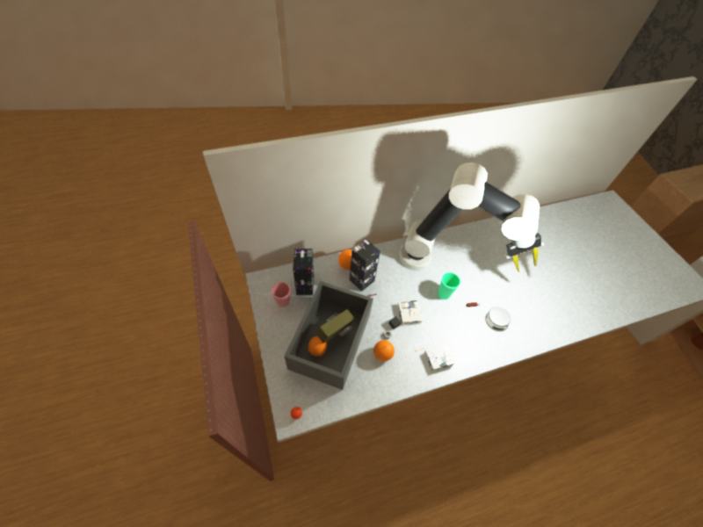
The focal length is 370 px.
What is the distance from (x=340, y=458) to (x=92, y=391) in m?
1.30

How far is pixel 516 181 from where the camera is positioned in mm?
1604

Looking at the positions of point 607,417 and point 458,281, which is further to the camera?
point 607,417

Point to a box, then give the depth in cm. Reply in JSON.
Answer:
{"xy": [364, 264], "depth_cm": 130.0}

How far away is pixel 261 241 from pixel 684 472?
2292 millimetres

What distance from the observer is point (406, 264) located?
1505 mm

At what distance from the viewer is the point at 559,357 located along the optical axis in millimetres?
2112

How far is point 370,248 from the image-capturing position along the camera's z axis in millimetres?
1313

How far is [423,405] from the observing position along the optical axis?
1.92 metres

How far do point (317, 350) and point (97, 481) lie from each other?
1307 millimetres

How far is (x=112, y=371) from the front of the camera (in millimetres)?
1935

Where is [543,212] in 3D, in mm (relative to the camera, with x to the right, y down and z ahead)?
(909, -239, 1744)

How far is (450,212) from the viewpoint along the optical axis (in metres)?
1.24

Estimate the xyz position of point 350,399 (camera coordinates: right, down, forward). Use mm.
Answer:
(-4, 443, 1203)

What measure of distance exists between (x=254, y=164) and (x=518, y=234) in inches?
33.63

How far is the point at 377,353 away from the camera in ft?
4.08

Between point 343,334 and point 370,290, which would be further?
point 370,290

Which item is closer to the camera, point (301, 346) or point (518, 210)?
point (518, 210)
